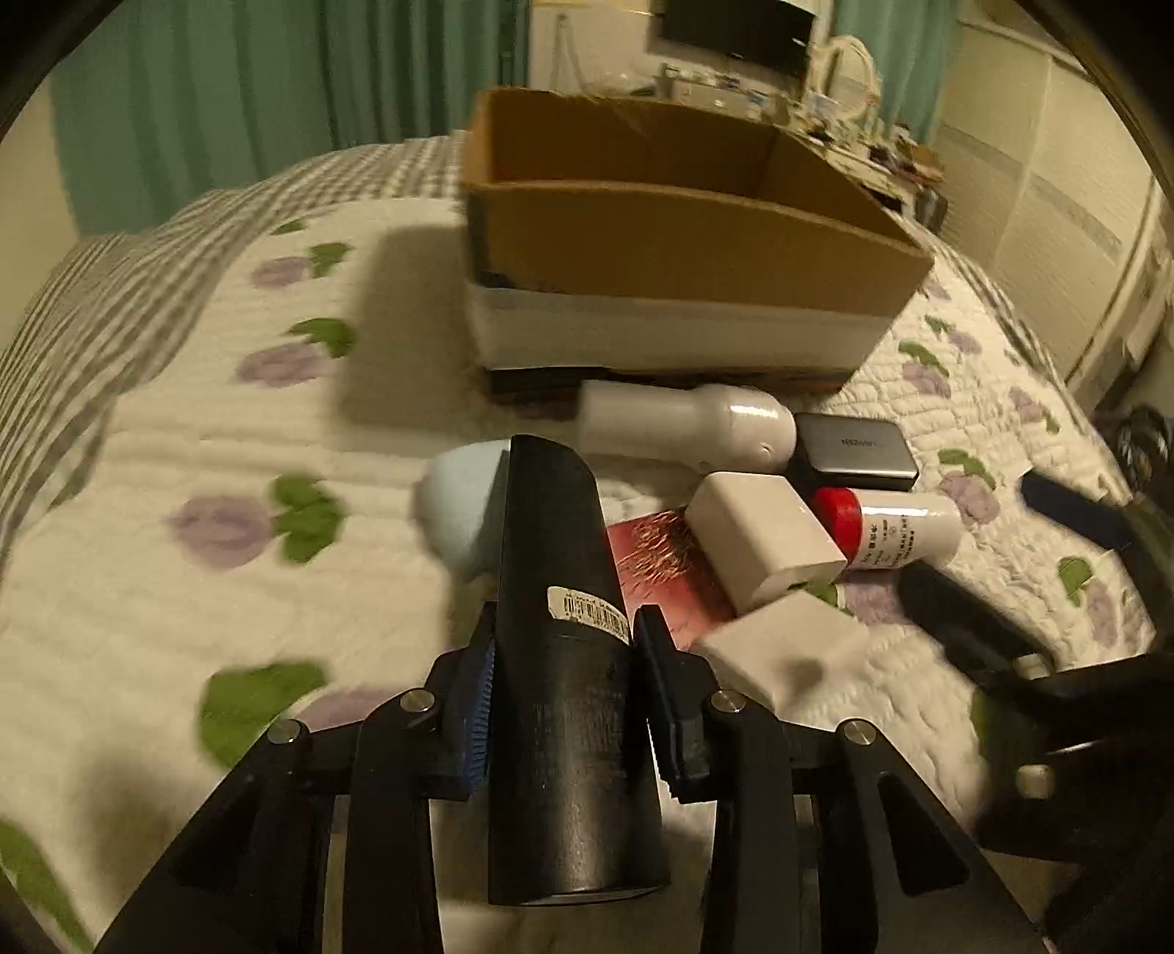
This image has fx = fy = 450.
The white bottle at 711,428 and the cardboard box at 637,233 are 3 in apart.
Seen from the camera, the white bottle at 711,428 lies at a depth of 7 in.
